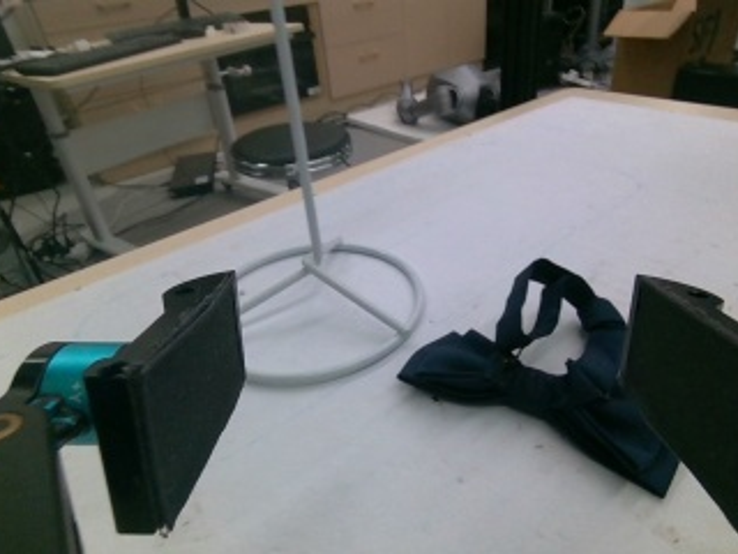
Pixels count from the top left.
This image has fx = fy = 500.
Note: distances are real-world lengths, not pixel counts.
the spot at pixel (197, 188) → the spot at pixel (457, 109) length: 50.4 in
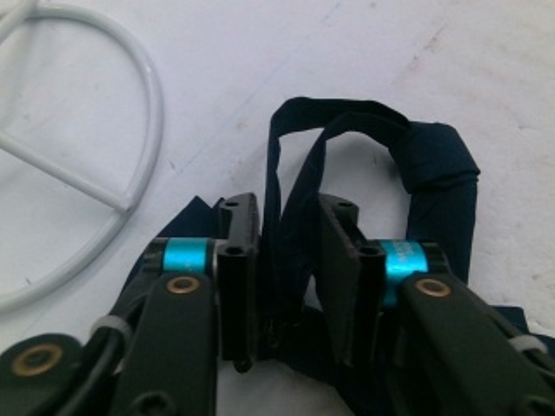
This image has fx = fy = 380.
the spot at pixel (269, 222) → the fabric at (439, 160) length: 2.2 in
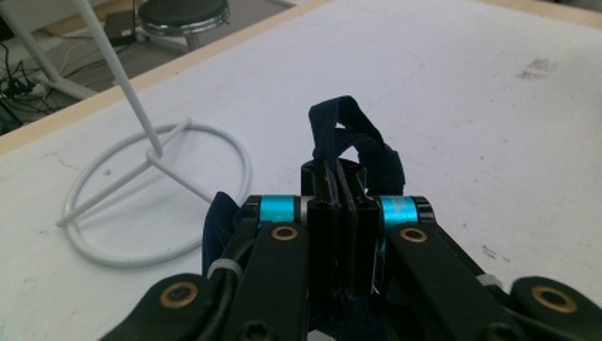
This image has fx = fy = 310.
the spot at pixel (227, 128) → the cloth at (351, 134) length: 7.1 in
